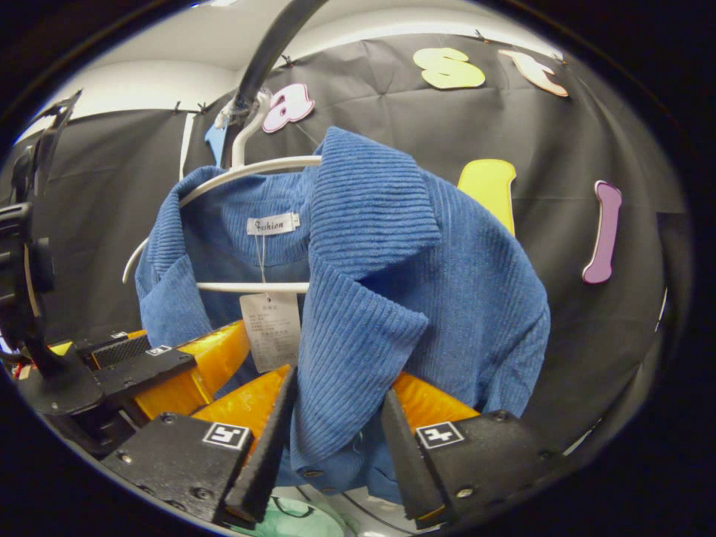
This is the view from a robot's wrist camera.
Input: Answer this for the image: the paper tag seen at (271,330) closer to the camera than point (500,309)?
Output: no
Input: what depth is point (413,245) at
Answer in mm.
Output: Its depth is about 110 mm.
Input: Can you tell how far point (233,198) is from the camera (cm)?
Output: Roughly 18.3 cm from the viewpoint.
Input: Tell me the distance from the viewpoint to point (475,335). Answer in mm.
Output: Around 120 mm.
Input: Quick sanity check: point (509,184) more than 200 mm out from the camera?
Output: yes
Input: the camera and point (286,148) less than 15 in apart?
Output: no
